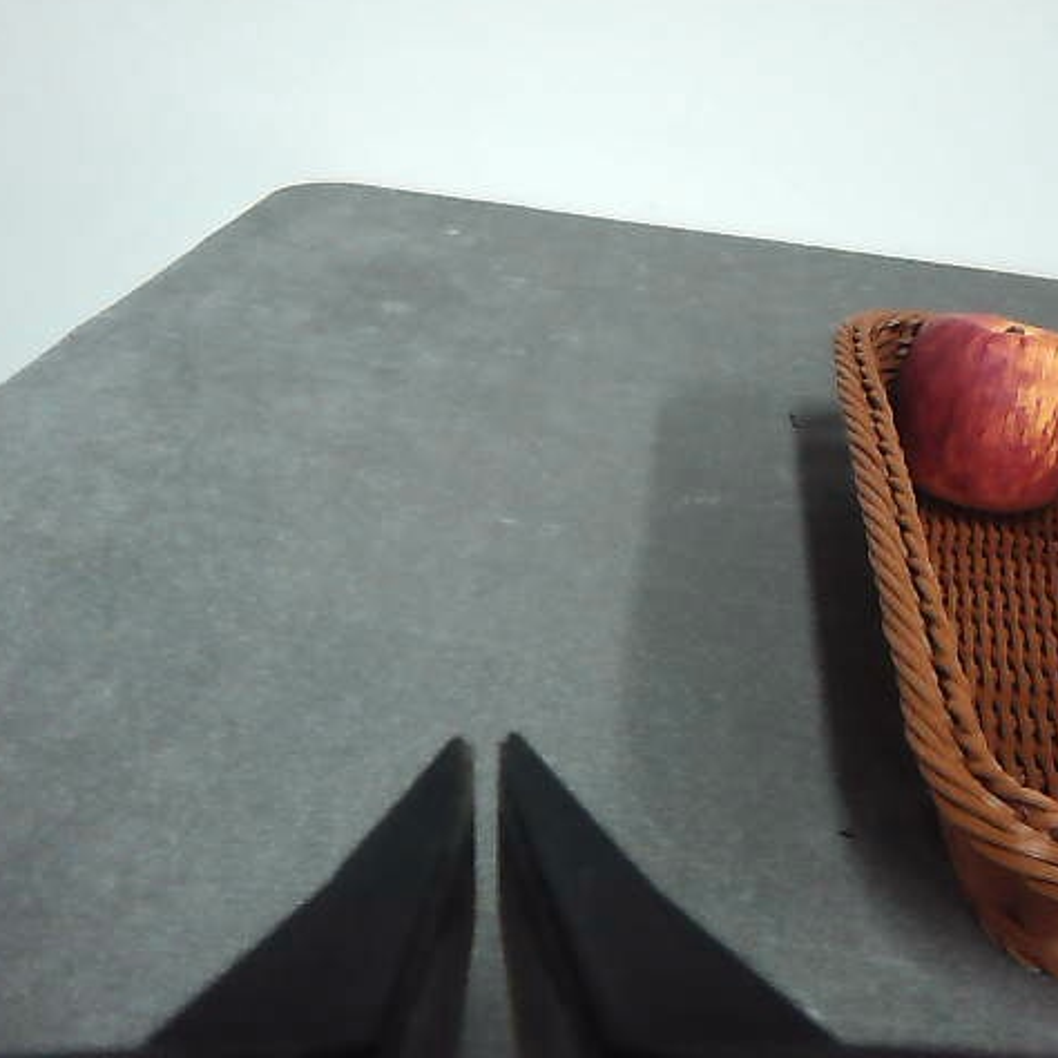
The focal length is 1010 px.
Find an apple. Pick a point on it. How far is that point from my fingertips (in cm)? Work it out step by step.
Where the fingertips would meet: at (496, 767), depth ≈ 12.3 cm
Apple: at (998, 393), depth ≈ 35.3 cm
Forward = object depth − fingertip depth = 35.3 − 12.3 = 23.0 cm
Right of the fingertips ≈ 17.6 cm
Down from the fingertips ≈ -7.5 cm
Total distance = √(forward² + right² + down²) = √(23.0² + 17.6² + (-7.5)²) = 29.9 cm
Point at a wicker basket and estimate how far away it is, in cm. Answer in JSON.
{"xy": [1034, 643], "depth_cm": 32.4}
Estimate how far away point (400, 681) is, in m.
0.30
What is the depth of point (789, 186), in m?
0.67
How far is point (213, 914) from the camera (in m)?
0.23
